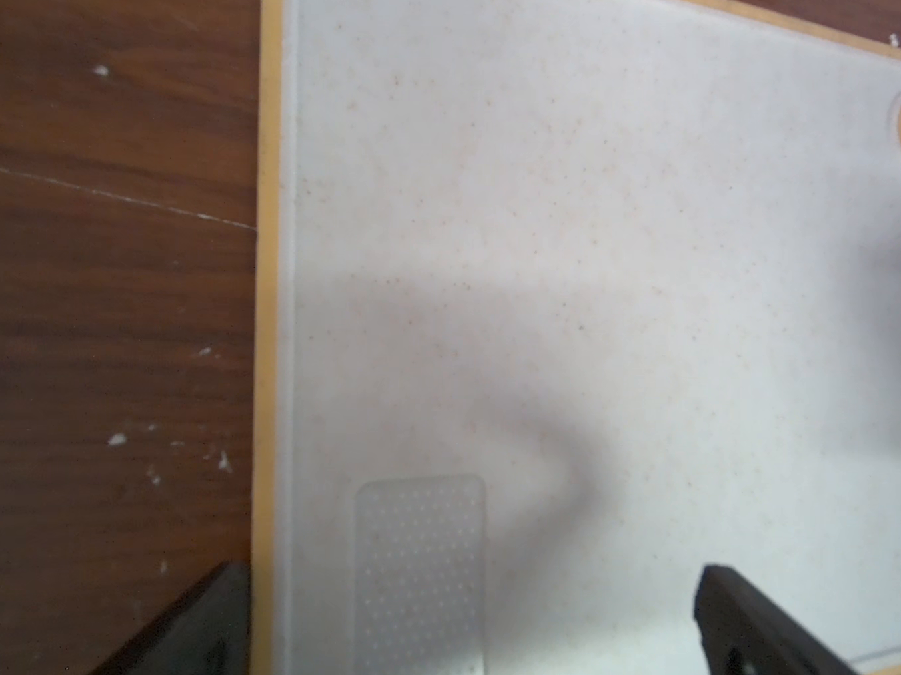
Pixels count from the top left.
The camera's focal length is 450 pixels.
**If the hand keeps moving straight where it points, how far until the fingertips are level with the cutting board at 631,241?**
about 2.2 in

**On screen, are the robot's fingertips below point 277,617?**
no

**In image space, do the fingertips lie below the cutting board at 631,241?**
yes

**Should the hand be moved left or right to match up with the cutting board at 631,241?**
right

